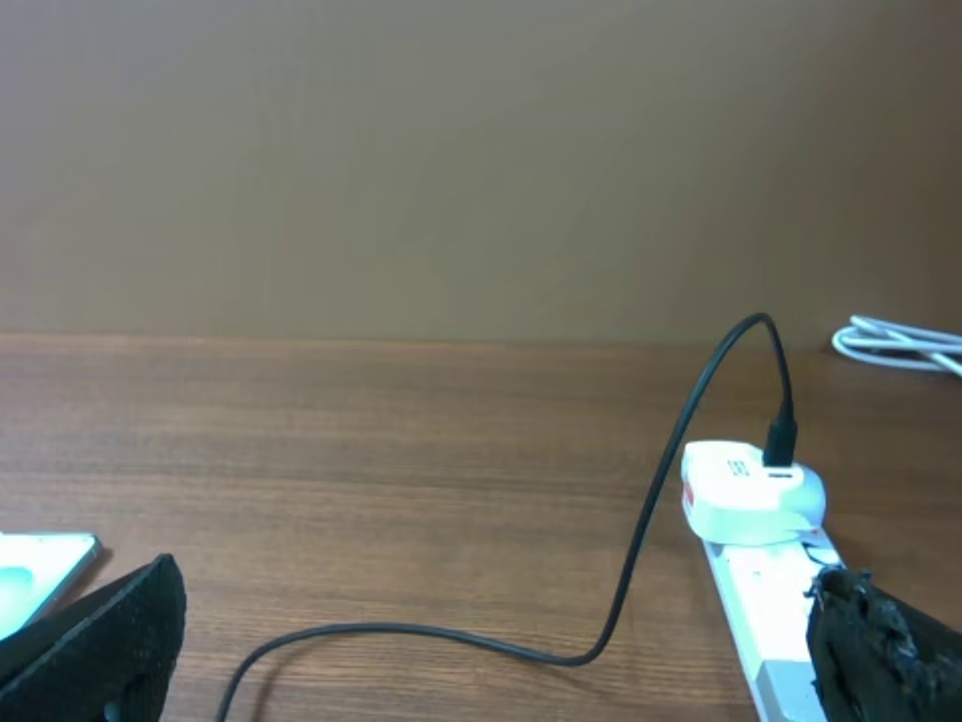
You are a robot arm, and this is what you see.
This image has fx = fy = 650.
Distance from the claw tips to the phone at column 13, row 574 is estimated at 365 mm.
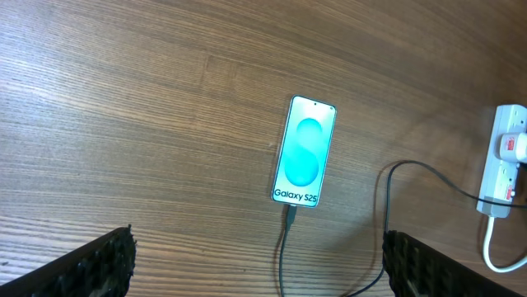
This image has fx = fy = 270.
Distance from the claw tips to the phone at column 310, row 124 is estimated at 289 mm.
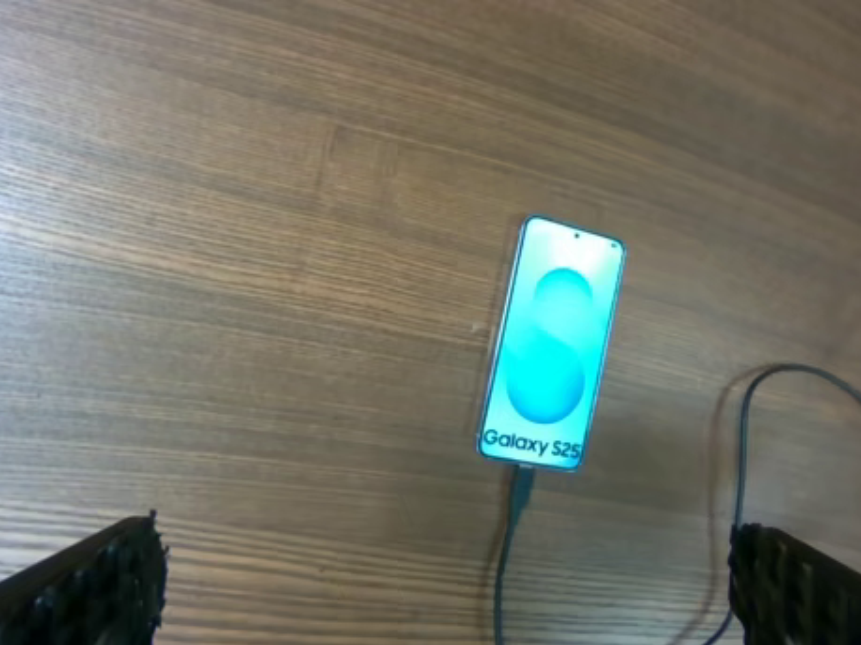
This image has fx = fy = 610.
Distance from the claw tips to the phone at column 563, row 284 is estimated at 289 mm.
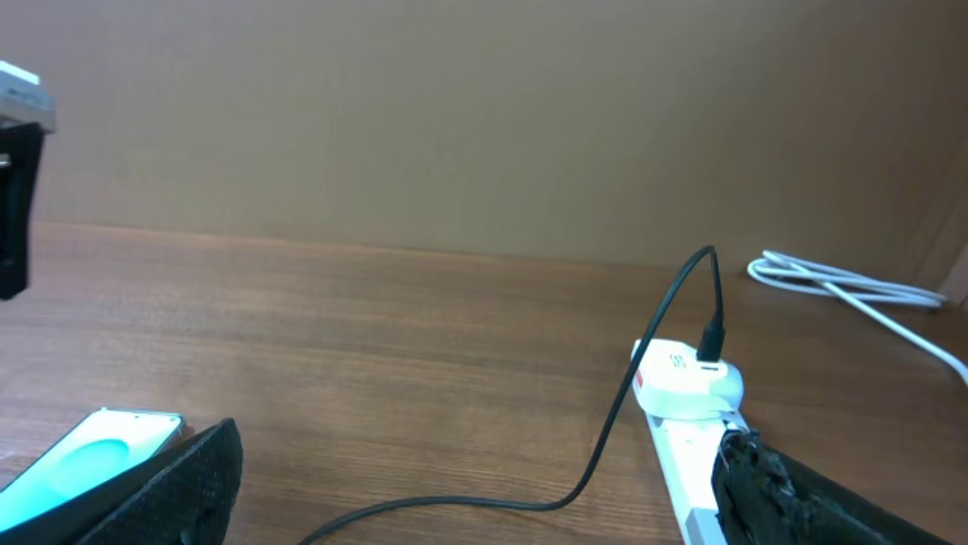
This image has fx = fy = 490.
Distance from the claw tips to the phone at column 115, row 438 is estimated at 334 mm.
